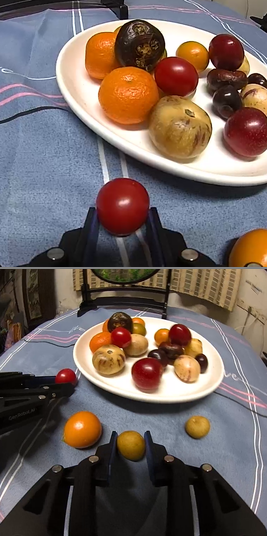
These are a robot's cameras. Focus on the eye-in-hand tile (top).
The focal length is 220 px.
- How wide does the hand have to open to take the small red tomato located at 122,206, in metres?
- Roughly 0.029 metres.
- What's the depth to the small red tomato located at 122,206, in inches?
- Roughly 4.3 inches.
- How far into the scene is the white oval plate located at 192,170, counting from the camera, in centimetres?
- Roughly 11.3 centimetres.
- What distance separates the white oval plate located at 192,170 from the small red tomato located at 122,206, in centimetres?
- Roughly 4.2 centimetres.
